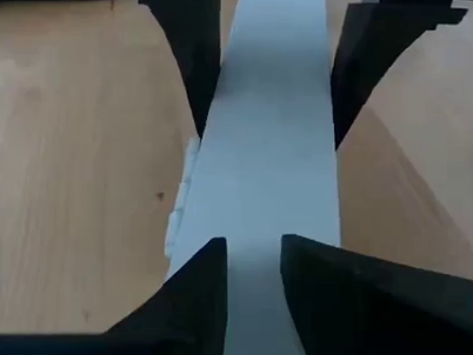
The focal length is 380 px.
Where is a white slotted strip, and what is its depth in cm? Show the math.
Position in the image: (261, 195)
Endpoints: (193, 173), (337, 193)
Apparent size = √((337 - 193)² + (193 - 173)²) = 145 px
Actual size ≈ 4.9 cm
Depth = focal length · actual size / apparent size = 380 · 4.9 / 145 = 12.8 cm
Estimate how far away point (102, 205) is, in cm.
19.3
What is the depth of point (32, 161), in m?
0.212
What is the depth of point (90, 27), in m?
0.314
